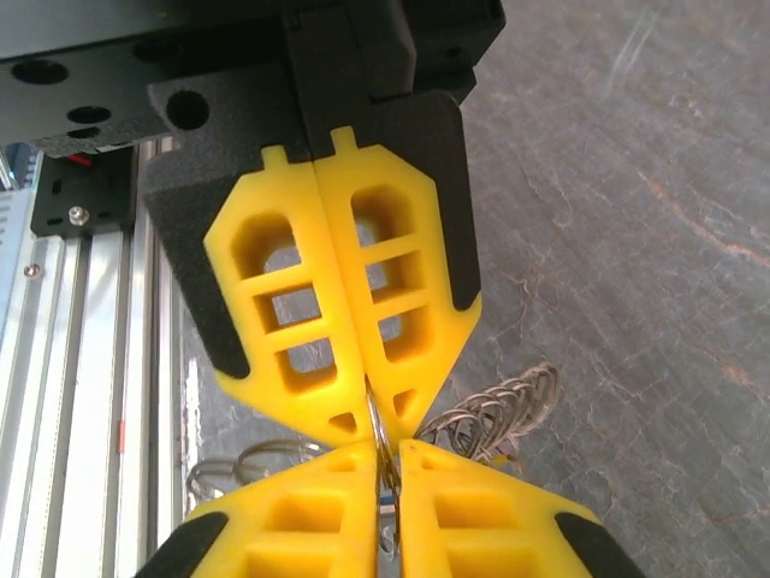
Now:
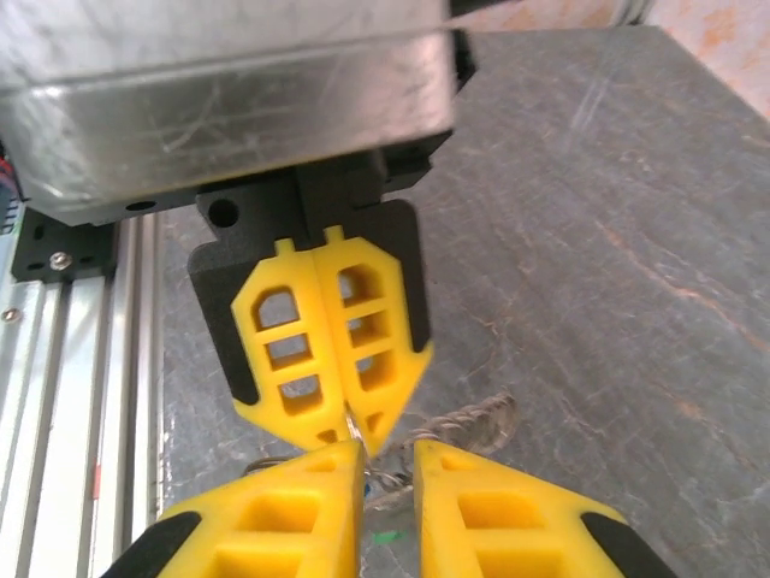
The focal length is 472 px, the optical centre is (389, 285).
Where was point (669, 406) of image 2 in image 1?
[713, 370]
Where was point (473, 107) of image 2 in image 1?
[506, 49]
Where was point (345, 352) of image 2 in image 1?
[365, 308]
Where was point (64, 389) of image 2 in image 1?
[87, 345]
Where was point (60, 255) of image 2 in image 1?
[78, 210]
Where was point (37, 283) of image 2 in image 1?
[57, 239]
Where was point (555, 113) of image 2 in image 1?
[596, 54]
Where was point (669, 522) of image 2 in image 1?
[709, 490]
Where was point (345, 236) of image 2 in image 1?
moved
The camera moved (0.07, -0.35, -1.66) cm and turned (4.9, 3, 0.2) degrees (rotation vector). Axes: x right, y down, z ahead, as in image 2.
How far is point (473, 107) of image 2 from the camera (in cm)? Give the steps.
Match in image 1: (506, 49)
Lens distortion: small
With the camera's turn undone = (506, 49) rotated by (-4.9, -3, -0.2) degrees = (476, 99)
Disparity in y = 99 − 107 = -8 px, too small to triangulate
Estimated depth ≈ 53.7 cm
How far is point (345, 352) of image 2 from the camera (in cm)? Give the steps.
Match in image 1: (365, 308)
Lens distortion: small
With the camera's turn undone = (365, 308) rotated by (-4.9, -3, -0.2) degrees = (340, 349)
Disparity in x = 340 − 345 = -5 px, too small to triangulate
Estimated depth ≈ 11.4 cm
